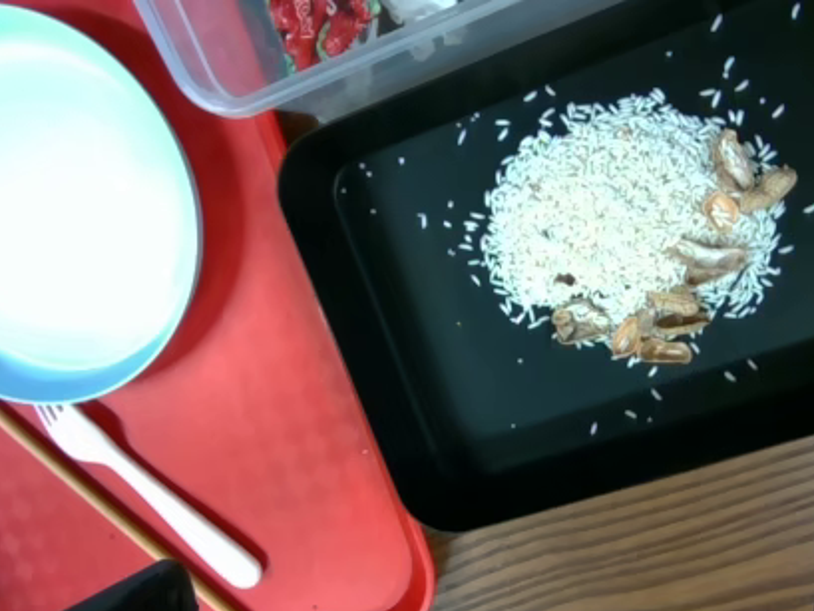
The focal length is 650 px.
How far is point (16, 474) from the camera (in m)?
0.359
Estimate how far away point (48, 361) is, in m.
0.338
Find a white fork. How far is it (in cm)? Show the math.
Position in the image: (78, 436)
Opposite edges: (42, 406), (254, 584)
Apparent size = sqrt((254 - 42)^2 + (584 - 406)^2) = 277 px
Real size ≈ 14.7 cm
Depth = focal length * real size / apparent size = 650 * 14.7 / 277 = 34.5 cm
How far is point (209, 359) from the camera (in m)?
0.330
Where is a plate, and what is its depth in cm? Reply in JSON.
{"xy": [38, 207], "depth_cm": 31.9}
